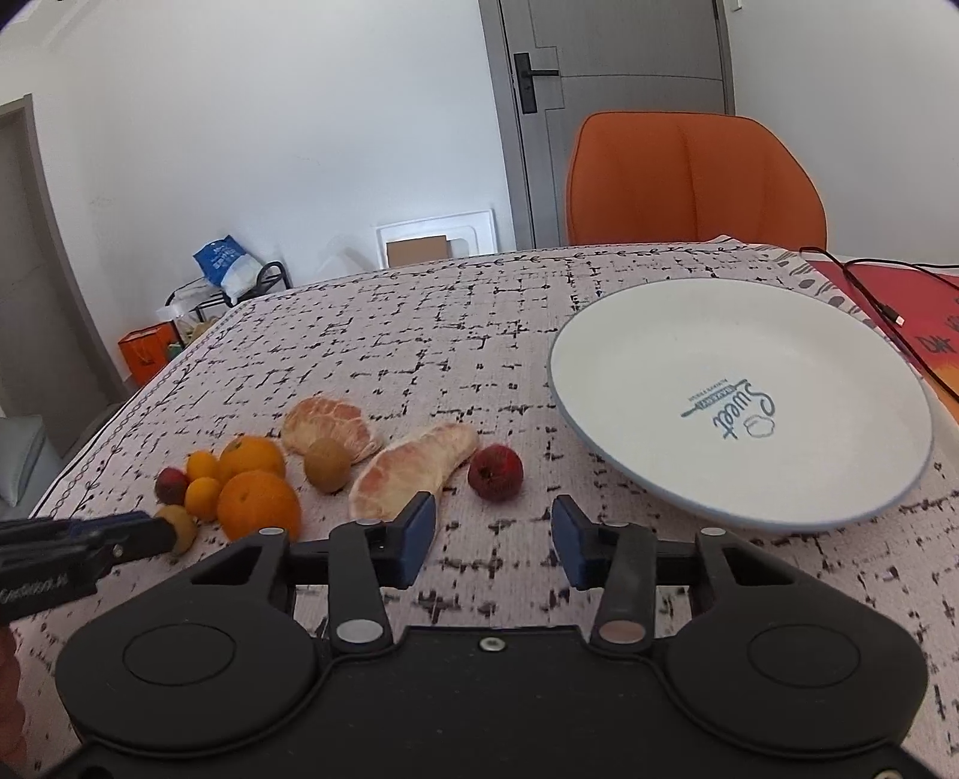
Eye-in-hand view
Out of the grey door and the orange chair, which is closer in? The orange chair.
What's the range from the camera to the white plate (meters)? 0.226m.
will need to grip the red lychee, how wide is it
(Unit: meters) 0.024m.
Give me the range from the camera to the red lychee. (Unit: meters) 0.186m.
